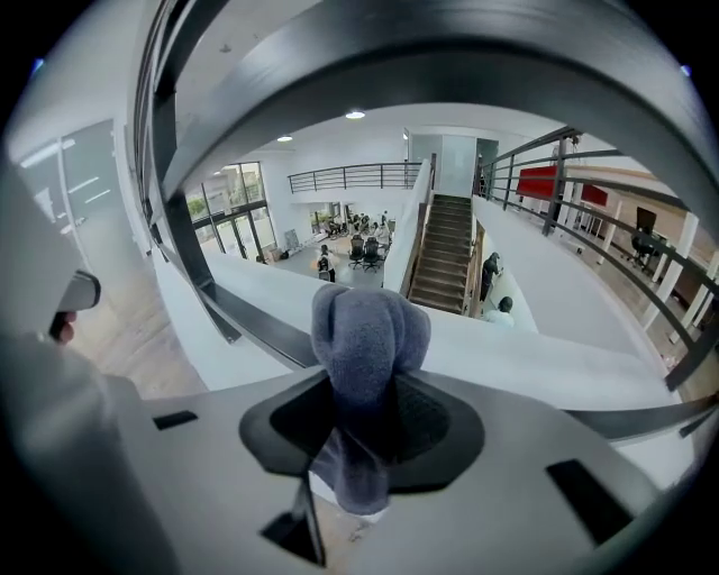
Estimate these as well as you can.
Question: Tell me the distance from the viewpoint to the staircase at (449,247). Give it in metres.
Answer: 3.920 m.

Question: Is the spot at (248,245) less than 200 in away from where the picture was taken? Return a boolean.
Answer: False

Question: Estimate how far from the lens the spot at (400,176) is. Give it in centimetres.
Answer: 523.4 cm.

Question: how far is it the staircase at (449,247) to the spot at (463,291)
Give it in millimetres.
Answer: 1184 mm.

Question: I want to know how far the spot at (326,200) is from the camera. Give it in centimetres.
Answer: 663.4 cm.

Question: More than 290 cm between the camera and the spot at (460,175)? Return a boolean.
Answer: True

